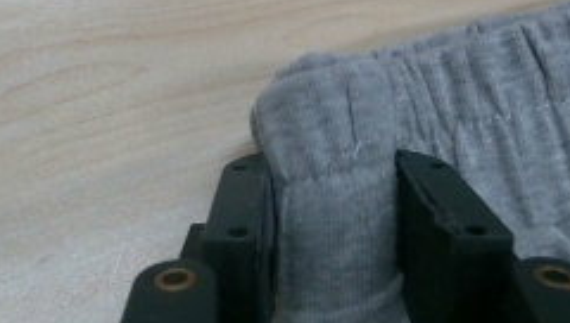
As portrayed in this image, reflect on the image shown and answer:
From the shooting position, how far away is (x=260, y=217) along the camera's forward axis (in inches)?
3.23

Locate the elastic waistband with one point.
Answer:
(549, 77)

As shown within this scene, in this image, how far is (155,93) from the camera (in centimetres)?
12.9

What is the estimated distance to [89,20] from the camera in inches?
5.21

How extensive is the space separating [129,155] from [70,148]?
1.3cm

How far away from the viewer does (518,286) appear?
6.6cm

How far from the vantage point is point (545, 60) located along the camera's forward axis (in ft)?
0.47

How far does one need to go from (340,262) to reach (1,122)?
8.3 cm

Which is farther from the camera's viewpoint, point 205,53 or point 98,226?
point 205,53

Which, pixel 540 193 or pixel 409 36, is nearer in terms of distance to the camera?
pixel 540 193

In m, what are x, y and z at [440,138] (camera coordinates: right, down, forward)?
(0.039, -0.006, 0.128)

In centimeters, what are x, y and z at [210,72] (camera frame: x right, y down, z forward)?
(-1.9, -2.3, 13.5)

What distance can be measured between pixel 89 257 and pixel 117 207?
0.01m

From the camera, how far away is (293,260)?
3.66 inches

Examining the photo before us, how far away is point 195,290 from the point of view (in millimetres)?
67

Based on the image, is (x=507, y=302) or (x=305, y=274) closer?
(x=507, y=302)

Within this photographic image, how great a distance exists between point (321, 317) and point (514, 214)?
0.06 metres

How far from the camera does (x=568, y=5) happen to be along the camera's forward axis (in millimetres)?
159
